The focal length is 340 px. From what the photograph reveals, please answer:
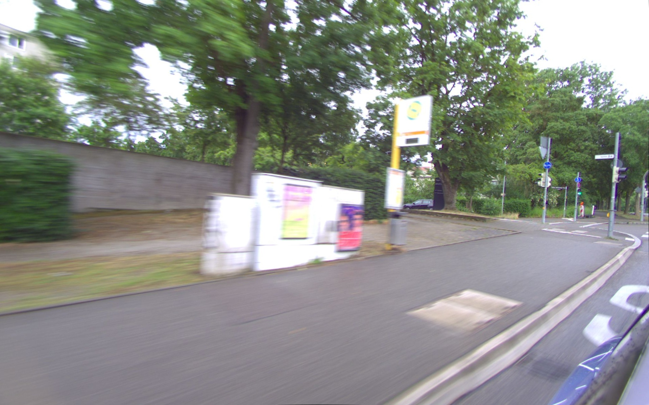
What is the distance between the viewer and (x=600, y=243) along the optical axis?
10231 millimetres

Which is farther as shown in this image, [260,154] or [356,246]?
[260,154]

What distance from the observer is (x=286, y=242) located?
5.64 metres

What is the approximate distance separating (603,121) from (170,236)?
142 ft

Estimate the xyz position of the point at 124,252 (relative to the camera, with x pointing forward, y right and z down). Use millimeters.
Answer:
(6103, -3561, 946)

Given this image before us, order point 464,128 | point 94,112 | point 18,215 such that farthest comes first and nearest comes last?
point 464,128
point 94,112
point 18,215

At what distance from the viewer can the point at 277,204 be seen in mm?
5489

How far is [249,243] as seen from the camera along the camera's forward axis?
203 inches

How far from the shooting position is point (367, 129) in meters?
14.3

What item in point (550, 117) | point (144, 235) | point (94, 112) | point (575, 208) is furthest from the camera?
point (550, 117)

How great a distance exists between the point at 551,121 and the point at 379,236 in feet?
125

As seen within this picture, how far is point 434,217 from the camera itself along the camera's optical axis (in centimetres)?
1630

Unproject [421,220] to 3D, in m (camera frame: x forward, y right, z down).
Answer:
(14.93, 4.49, 0.92)

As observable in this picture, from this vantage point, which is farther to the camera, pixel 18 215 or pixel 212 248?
pixel 18 215

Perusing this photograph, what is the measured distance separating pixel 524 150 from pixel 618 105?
1479 cm

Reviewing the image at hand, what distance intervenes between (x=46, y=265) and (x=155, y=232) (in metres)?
3.08

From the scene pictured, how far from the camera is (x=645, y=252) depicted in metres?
9.77

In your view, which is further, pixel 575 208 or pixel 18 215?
pixel 575 208

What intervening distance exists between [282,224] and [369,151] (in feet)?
29.9

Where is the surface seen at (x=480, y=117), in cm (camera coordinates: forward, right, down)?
(1770, 847, -414)

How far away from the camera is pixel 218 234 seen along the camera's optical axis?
4.81 meters

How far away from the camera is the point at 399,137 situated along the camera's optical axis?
762cm

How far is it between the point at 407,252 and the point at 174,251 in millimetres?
4850
